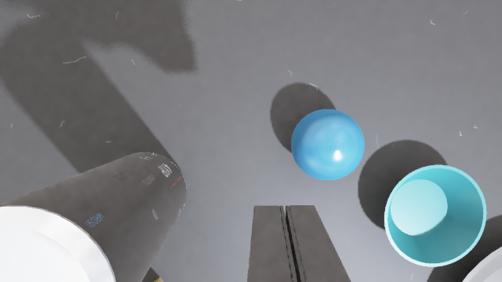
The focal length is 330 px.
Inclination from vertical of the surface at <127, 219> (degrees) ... 0 degrees
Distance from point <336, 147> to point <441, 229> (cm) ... 11 cm
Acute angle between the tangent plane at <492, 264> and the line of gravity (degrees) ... 58 degrees
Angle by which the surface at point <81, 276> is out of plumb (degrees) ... 90 degrees
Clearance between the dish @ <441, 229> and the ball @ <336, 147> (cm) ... 3 cm
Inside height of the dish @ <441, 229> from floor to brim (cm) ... 2 cm
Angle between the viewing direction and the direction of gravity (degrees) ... 5 degrees
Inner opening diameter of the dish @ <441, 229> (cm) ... 6 cm
